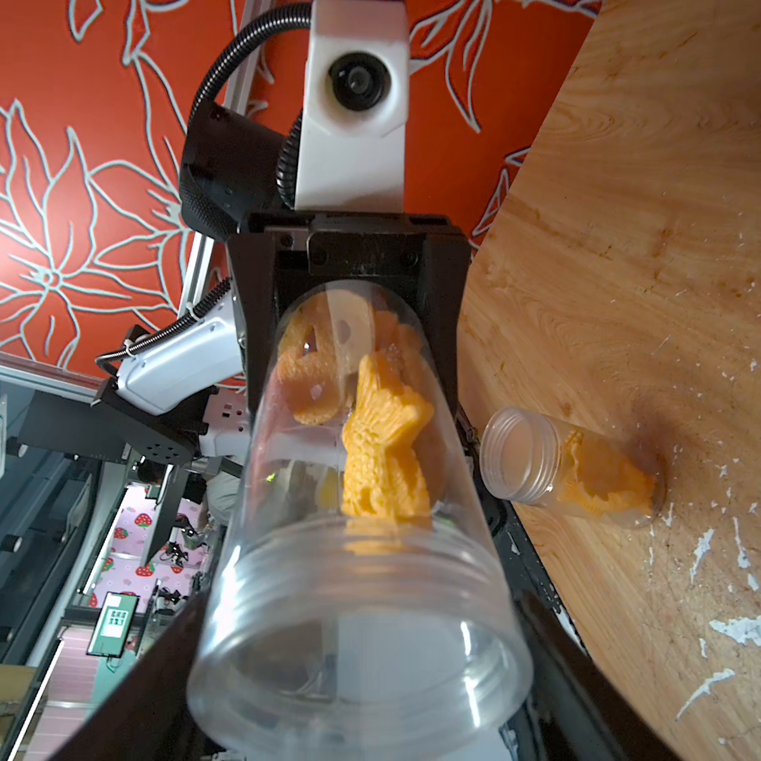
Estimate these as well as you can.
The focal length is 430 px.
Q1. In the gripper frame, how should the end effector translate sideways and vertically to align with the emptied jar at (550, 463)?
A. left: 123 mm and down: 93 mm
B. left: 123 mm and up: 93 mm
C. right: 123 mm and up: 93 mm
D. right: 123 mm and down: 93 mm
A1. D.

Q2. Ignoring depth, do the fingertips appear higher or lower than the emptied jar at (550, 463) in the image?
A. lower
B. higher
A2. A.

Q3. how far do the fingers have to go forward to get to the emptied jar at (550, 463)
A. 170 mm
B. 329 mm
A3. A.

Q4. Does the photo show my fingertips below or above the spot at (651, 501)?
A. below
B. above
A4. A.

